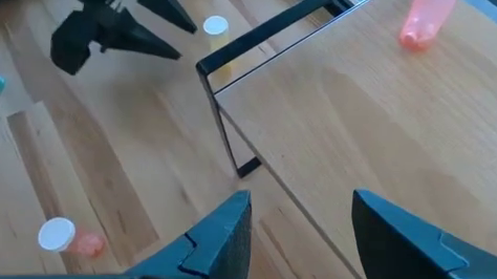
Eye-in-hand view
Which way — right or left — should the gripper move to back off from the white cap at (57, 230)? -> right
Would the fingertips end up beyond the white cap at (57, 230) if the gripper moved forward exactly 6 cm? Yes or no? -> No
